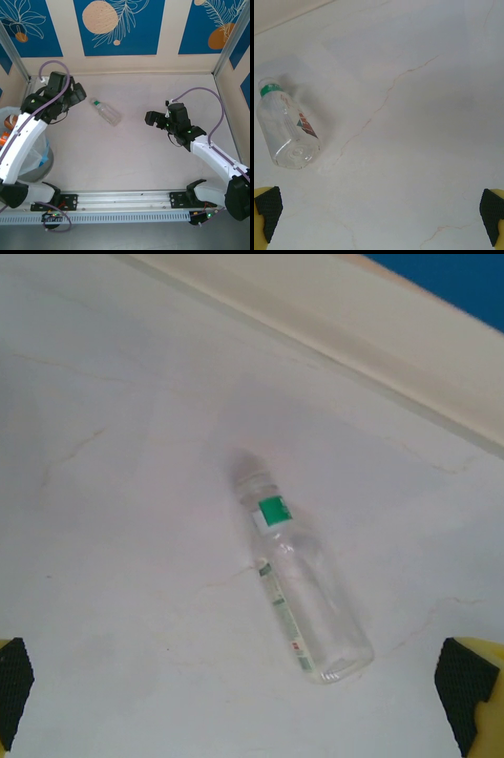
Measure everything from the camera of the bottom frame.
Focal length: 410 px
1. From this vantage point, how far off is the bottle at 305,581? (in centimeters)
38.5 centimeters
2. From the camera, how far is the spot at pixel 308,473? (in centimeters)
48.7 centimeters
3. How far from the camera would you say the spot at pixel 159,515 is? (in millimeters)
412 millimeters
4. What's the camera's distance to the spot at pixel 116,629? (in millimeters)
365 millimeters
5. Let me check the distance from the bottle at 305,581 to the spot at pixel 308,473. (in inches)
5.9 inches
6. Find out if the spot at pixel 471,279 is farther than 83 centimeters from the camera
no
